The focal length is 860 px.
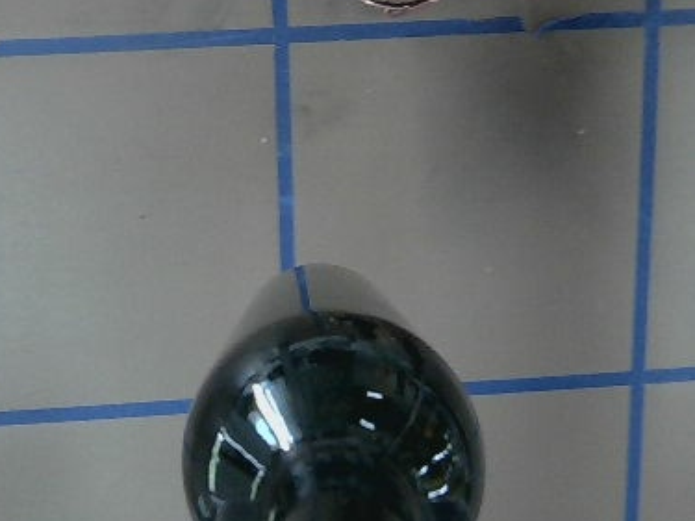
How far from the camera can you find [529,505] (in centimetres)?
61.5

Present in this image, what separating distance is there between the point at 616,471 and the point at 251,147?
340 millimetres

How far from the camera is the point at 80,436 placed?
0.56 meters

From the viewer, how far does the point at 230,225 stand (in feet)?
1.80

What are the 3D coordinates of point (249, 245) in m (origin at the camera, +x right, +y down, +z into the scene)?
(-0.064, -0.010, 0.552)

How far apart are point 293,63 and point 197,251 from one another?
13.4cm

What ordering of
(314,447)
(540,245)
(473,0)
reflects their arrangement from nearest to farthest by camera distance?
1. (314,447)
2. (473,0)
3. (540,245)

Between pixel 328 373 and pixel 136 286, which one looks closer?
pixel 328 373

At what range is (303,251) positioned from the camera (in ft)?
1.83

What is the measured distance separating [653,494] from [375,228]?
27.7cm

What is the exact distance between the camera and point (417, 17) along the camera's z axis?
53.4cm

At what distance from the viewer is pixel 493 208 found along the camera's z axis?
567 millimetres

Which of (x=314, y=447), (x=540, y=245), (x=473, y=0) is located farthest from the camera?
(x=540, y=245)

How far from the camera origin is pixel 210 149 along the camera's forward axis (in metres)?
0.54

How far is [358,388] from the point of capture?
0.610ft

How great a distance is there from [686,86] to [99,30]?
375 mm

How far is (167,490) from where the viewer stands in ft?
1.91

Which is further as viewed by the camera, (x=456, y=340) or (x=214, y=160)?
(x=456, y=340)

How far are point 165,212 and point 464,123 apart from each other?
0.20 m

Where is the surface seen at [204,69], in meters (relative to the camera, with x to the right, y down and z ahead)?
(-0.089, -0.119, 0.525)

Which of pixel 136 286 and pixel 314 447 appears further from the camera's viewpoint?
pixel 136 286

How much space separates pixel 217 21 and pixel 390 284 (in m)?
0.20

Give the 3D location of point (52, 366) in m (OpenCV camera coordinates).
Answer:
(-0.193, 0.070, 0.552)
